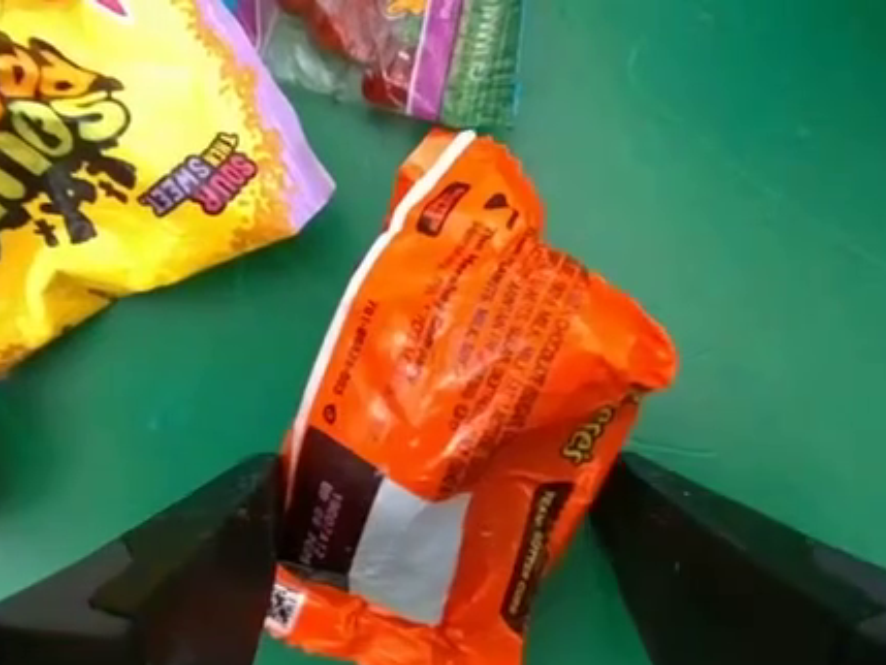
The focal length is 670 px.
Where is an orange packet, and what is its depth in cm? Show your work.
Position in the image: (465, 414)
Edge pixels: (349, 659), (551, 245)
Size in pixels = √((551 - 349)² + (659 - 245)²) = 461 px
Physical size ≈ 6.6 cm
Depth = focal length · physical size / size in pixels = 670 · 6.6 / 461 = 9.6 cm
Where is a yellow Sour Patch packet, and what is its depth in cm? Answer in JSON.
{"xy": [60, 143], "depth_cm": 8.8}
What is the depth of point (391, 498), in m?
0.091
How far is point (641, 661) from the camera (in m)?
0.103
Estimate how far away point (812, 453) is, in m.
0.101
